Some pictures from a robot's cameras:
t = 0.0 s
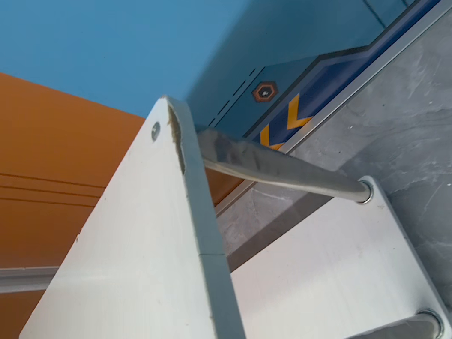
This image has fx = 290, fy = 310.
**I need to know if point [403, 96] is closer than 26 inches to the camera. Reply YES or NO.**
YES

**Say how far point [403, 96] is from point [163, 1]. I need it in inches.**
13.5

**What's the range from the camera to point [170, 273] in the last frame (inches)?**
6.1

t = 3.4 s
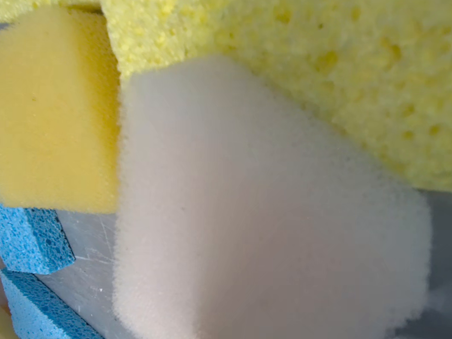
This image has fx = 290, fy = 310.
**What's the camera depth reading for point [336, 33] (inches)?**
2.5

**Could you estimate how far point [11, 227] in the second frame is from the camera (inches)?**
8.7

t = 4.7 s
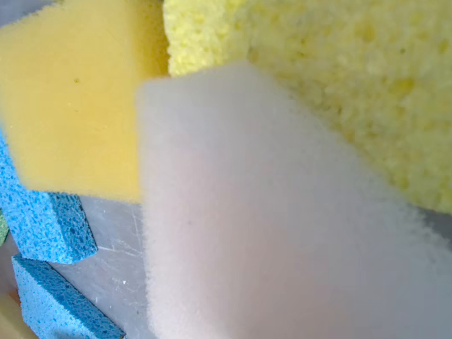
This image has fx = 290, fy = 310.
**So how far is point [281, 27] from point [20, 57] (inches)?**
4.6

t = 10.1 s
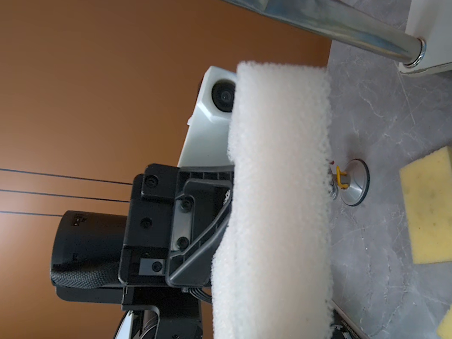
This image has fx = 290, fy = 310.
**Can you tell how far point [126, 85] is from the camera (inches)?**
23.9

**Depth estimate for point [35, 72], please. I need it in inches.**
22.7

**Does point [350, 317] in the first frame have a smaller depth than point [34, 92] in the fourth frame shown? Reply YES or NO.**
YES

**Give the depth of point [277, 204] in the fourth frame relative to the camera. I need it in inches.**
2.9

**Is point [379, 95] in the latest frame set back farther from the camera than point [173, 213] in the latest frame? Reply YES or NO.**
YES

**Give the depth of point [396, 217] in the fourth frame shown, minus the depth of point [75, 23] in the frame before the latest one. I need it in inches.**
9.8

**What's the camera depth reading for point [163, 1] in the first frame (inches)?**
14.3

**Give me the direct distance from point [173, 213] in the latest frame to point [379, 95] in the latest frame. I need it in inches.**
15.5

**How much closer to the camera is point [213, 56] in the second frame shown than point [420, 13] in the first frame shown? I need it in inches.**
12.7

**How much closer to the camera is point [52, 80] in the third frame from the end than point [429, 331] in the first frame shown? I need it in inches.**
4.9

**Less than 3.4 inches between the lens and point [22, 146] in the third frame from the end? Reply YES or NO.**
NO

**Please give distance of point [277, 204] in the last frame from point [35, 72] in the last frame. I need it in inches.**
24.6

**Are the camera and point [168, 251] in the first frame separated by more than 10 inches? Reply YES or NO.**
NO

